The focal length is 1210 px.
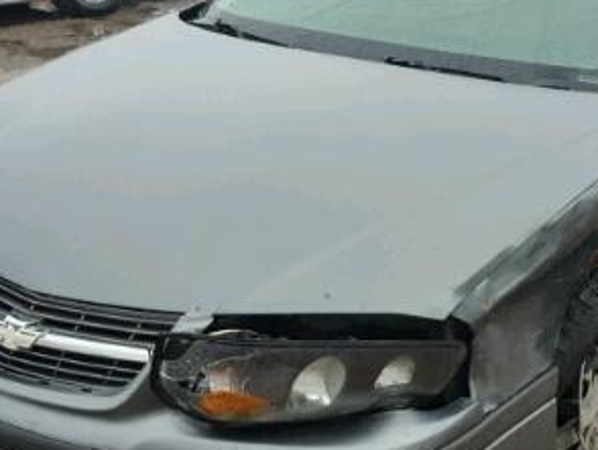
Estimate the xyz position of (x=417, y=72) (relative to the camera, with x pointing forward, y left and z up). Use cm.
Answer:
(337, -33, 43)

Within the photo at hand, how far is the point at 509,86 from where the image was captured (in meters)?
3.23

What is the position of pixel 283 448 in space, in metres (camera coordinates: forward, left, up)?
(2.34, 0.03, -0.43)

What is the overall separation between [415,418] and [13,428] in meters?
0.82

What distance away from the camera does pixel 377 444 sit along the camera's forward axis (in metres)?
2.31

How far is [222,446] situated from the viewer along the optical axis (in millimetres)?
2357

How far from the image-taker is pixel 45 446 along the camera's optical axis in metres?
2.47

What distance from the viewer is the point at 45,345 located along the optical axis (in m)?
2.55

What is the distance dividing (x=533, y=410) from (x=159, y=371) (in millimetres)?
772

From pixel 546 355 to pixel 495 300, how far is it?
0.23 meters

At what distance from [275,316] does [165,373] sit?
24cm

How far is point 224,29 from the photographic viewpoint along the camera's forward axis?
156 inches

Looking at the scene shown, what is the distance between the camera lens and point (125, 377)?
247cm

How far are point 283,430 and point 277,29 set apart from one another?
177cm

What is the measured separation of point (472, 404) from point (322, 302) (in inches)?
14.2

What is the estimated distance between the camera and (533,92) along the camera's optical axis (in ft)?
10.4

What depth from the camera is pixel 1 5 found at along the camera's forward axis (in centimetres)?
1168

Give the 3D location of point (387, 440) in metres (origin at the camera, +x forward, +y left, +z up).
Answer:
(2.32, -0.17, -0.41)
